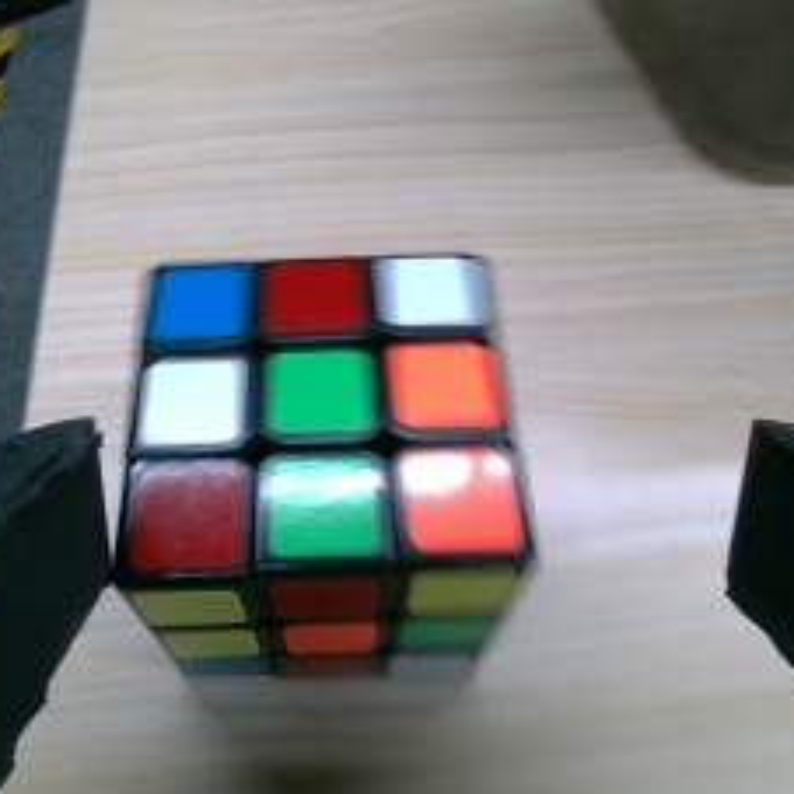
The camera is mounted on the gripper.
<question>Looking at the cube near x=327, y=529, how wide is it (centimetres)? Just the number.</question>
<answer>5.2</answer>
<question>the depth at the cube near x=327, y=529 (centimetres)? Just the number.</question>
<answer>10.1</answer>
<question>How long does the cube near x=327, y=529 measure from end to end (centimetres)? Just the number.</question>
<answer>7.4</answer>
